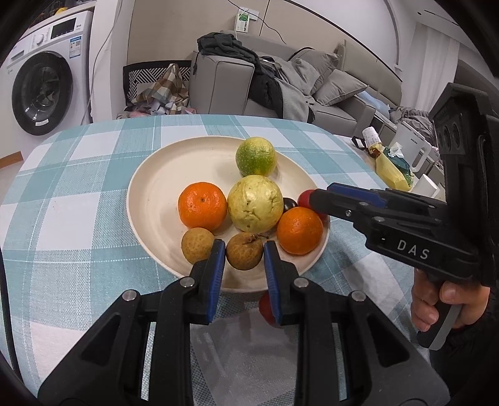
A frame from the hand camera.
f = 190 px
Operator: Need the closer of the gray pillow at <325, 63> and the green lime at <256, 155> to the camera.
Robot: green lime
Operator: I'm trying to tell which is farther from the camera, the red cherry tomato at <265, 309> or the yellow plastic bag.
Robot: yellow plastic bag
